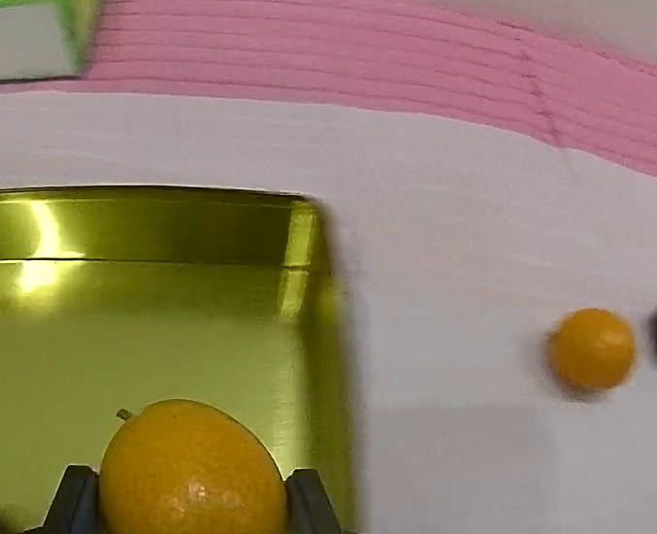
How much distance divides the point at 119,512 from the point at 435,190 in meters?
0.250

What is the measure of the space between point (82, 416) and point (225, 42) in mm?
262

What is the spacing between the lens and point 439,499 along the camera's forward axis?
8.50 inches

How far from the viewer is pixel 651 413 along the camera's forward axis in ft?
0.848

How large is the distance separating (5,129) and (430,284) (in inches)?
9.59

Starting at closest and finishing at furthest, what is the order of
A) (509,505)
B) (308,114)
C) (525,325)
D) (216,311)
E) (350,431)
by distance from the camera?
(350,431), (509,505), (216,311), (525,325), (308,114)

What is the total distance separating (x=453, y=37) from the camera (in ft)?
1.349

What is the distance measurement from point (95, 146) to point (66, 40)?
0.075 meters

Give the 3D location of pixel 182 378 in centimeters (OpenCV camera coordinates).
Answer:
(-5.6, 4.3, 22.6)

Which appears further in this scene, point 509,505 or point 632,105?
point 632,105

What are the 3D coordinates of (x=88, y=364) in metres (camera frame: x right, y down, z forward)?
(-0.095, 0.038, 0.221)

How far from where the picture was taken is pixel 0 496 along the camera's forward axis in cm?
18.2

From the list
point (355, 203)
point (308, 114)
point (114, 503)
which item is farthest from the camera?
point (308, 114)

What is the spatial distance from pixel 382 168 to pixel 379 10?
172mm

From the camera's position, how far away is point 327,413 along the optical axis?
213 mm

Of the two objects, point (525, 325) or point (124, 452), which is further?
point (525, 325)

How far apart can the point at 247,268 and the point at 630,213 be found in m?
0.241

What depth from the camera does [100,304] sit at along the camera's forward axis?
0.780ft

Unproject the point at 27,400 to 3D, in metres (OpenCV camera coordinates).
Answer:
(-0.116, 0.051, 0.207)

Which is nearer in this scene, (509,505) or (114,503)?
(114,503)

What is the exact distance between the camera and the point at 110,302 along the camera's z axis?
0.785 feet

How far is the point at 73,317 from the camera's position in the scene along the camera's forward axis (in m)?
0.232

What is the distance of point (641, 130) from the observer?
39.8 cm
